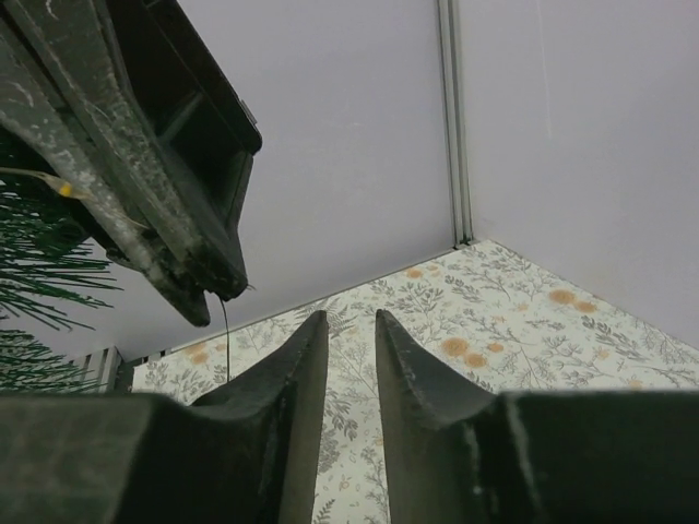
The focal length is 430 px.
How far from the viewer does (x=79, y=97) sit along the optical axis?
0.250ft

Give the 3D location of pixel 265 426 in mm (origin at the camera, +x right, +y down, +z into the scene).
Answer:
(-12, 22, 59)

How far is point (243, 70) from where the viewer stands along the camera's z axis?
671 mm

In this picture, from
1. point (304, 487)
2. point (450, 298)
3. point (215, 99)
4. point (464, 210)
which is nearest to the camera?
point (304, 487)

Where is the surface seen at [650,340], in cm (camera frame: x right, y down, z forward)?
(39.0, 9.6, 55.6)

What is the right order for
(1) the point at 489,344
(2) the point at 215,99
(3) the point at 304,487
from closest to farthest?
(3) the point at 304,487, (2) the point at 215,99, (1) the point at 489,344

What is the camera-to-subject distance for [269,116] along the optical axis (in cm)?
71.2

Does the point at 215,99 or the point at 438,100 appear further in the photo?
the point at 438,100

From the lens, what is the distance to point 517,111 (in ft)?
2.218

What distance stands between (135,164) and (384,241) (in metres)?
0.820

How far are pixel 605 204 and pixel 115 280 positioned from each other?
76.8 centimetres

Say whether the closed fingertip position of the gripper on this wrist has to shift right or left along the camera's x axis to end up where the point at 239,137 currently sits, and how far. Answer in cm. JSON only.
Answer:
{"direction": "left", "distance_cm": 3.7}

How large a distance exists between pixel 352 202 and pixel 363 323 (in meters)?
0.251

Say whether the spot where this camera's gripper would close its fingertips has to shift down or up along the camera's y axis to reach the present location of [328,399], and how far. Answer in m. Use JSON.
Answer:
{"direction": "down", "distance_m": 0.156}

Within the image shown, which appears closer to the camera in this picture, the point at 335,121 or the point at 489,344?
the point at 489,344

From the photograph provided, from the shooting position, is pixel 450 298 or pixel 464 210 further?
pixel 464 210

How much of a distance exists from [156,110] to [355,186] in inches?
27.87

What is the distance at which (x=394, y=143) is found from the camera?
81.1 centimetres

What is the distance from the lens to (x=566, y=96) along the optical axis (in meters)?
0.580

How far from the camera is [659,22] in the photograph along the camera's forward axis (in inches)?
17.39

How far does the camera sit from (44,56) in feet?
0.261

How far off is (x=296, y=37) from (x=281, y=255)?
1.232ft

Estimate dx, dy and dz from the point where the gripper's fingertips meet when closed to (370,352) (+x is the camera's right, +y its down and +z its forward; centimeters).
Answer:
(2.7, 10.7, 48.7)

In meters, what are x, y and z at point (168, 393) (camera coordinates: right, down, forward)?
(-0.276, 0.189, 0.633)

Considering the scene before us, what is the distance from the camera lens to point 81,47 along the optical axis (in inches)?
3.16

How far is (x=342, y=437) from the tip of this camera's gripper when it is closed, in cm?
40.4

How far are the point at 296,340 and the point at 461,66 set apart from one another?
784 mm
